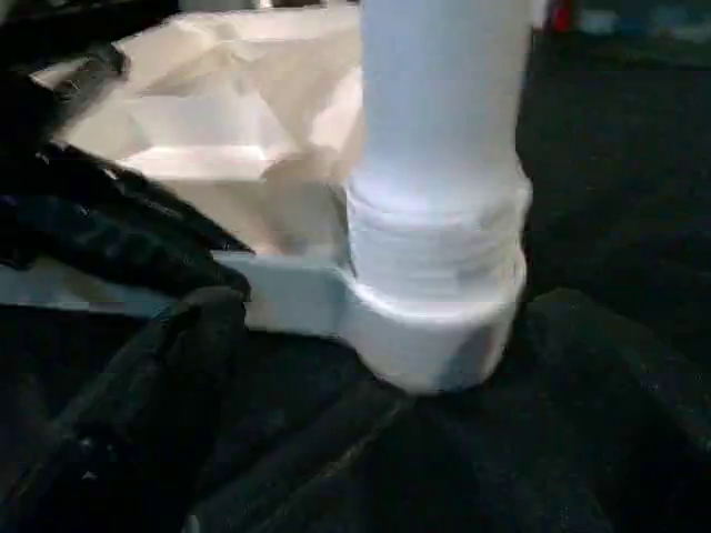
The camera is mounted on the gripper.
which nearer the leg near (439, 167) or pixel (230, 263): the leg near (439, 167)
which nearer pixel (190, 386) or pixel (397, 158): pixel (190, 386)
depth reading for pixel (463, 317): 12.1 centimetres
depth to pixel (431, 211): 11.5 centimetres
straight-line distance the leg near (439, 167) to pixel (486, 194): 1.5 centimetres
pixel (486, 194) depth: 11.5 centimetres
